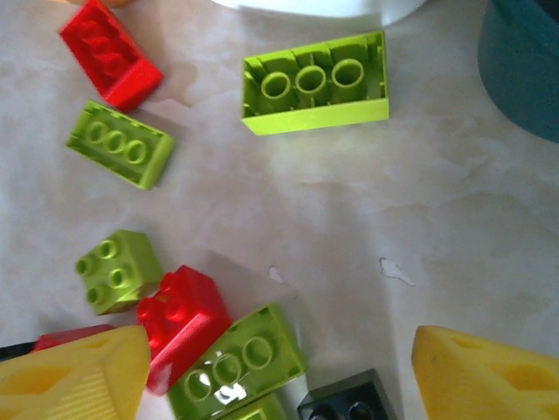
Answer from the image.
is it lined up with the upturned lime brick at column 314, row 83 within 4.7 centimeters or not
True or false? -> false
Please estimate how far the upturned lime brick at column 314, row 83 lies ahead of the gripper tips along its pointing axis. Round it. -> about 0.10 meters
